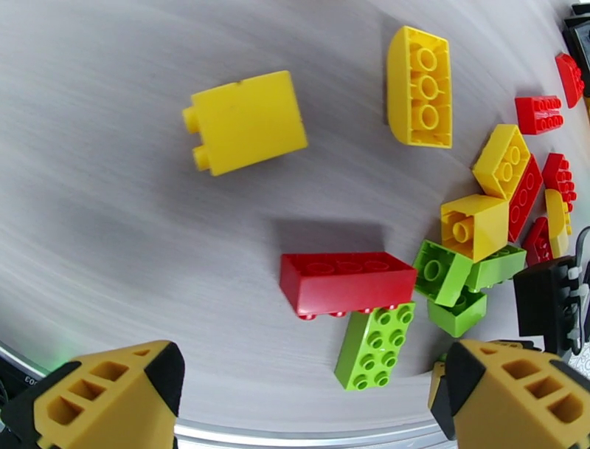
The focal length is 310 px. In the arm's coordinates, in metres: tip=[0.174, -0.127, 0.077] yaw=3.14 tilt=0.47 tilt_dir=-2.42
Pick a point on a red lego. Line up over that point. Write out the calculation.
Red lego: pixel (335, 284)
Spot straight below the gripper: (257, 289)
Error right in the image ≈ 0.028 m
Error up in the image ≈ 0.011 m
Image right, in the arm's axes = (cos(yaw), sin(yaw)) = (cos(3.14), sin(3.14)) = (-1.000, 0.002)
Image up, in the arm's axes = (-sin(yaw), cos(yaw)) = (-0.002, -1.000)
Move = error right × image right + error up × image up = 0.028 × (-1.000, 0.002) + 0.011 × (-0.002, -1.000) = (-0.028, -0.011) m
New position = tip + move = (0.174, -0.127) + (-0.028, -0.011) = (0.146, -0.138) m
Length of the move = √((-0.028)² + (-0.011)²) = 0.030 m
Lined up before moving (within 0.02 m)? 0.030 ≥ 0.02, so no
